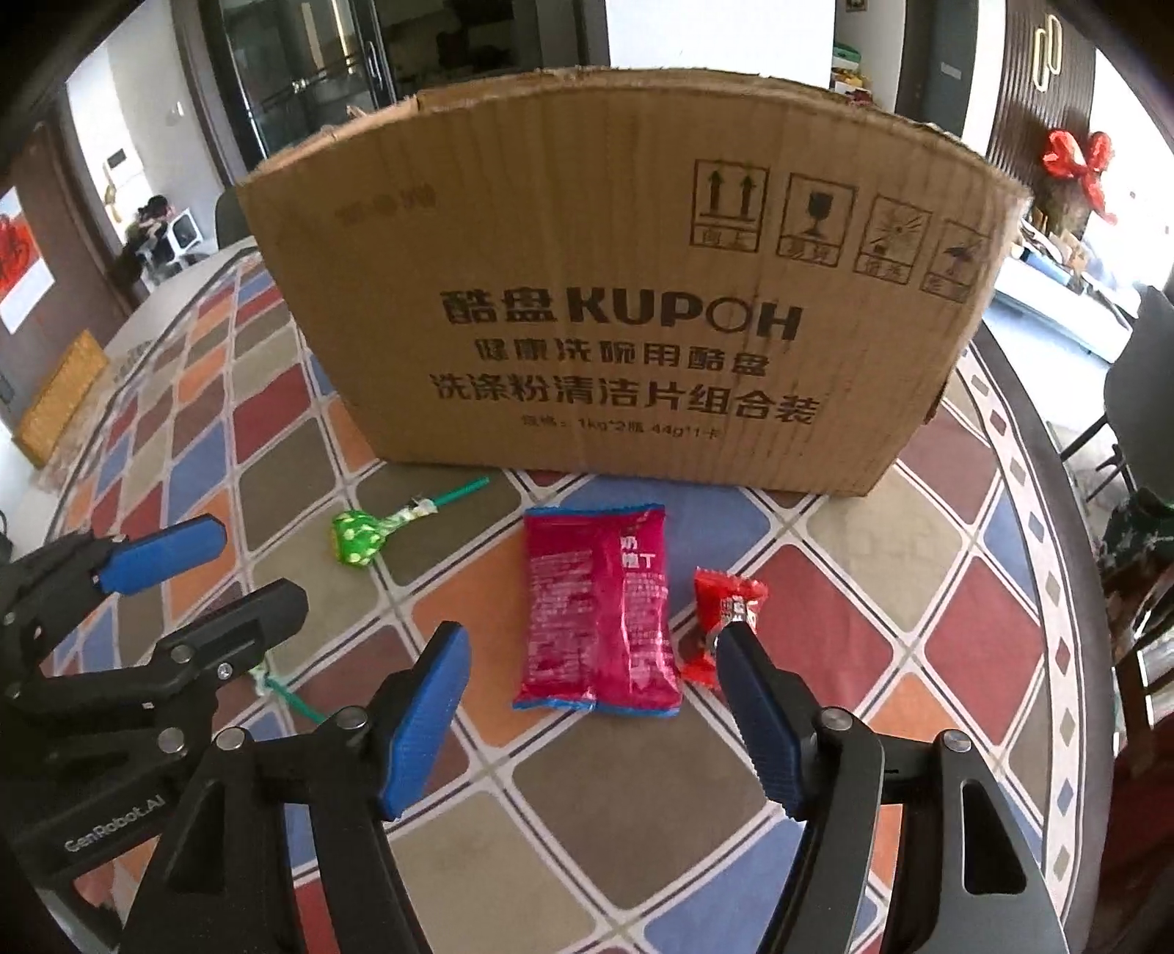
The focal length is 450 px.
please estimate depth for the checked worktop at <866, 624>
A rough figure will do. Tell me briefly.
Answer:
Depth: 15 centimeters.
i wonder if the crimson packet at <599, 610> is wider than 2.5 centimeters
Yes or no?
Answer:
Yes.
Which one's nearer, the cardboard box at <624, 294> or the crimson packet at <599, 610>? Tell me briefly.
Answer:
I'd say the cardboard box.
Compute the norm of the vector from the crimson packet at <599, 610> to the checked worktop at <866, 624>. A rough figure will do. Tell me briefly.
Answer:
Close to 11 centimeters.
